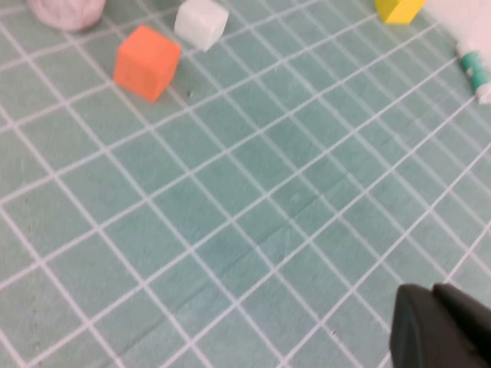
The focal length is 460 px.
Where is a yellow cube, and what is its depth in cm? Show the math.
Position in the image: (394, 11)
Endpoints: (378, 12), (417, 12)
Size in pixels = 417 - 378 = 39 px
Actual size ~ 4.1 cm
Depth = focal length * actual size / size in pixels = 460 * 4.1 / 39 = 48.4 cm
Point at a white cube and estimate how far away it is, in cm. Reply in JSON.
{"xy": [202, 18], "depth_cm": 40.5}
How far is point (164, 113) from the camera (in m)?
0.370
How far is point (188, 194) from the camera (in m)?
0.342
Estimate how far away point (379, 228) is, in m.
0.368
